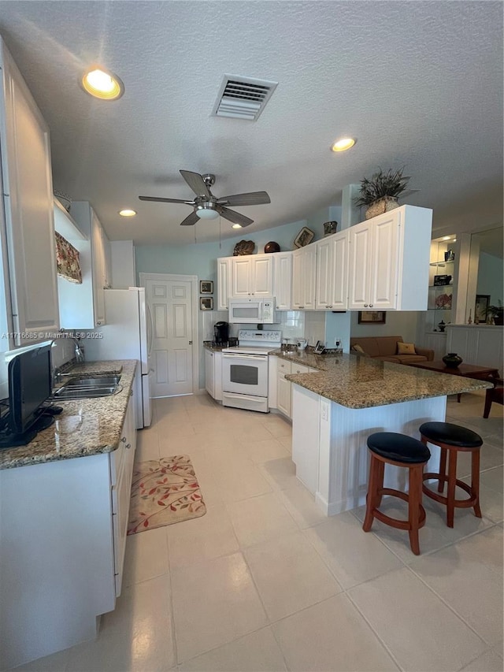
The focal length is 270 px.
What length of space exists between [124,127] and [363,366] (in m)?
2.67

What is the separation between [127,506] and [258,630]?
969 mm

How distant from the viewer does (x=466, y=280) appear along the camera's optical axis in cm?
500

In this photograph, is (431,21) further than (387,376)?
No

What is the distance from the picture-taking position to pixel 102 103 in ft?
4.62

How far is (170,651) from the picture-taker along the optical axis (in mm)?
1194

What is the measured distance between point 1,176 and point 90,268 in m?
1.42

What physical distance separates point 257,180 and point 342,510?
111 inches

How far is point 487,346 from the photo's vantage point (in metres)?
4.87

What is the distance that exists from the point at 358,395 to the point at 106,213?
120 inches

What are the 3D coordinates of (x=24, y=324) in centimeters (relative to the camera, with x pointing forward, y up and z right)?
(114, 5, -95)

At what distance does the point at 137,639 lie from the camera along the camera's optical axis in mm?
1238

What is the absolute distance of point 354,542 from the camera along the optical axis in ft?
5.75

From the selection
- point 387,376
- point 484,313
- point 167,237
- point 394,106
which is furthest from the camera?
point 484,313

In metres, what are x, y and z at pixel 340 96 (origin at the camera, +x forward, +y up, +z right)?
(1.46, 1.29, 0.48)

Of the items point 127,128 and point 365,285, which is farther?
point 365,285

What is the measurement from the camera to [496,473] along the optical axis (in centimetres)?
252

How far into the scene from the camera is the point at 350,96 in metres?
1.47

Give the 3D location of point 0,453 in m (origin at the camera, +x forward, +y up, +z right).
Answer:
(1.11, -0.48, -1.02)

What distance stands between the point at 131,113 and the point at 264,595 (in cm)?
268

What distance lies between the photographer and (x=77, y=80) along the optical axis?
4.12ft

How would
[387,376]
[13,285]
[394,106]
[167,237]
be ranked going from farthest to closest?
[167,237], [387,376], [394,106], [13,285]

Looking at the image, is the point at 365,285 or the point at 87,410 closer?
the point at 87,410
